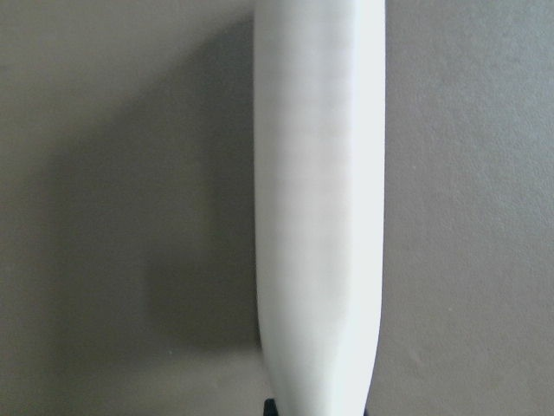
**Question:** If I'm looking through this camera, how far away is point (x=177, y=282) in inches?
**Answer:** 7.3

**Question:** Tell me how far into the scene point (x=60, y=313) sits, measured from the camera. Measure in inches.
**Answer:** 7.4

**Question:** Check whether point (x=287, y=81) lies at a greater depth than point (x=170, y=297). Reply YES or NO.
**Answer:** NO

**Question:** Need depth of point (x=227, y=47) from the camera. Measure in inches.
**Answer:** 7.1

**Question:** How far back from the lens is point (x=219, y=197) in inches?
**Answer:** 7.2

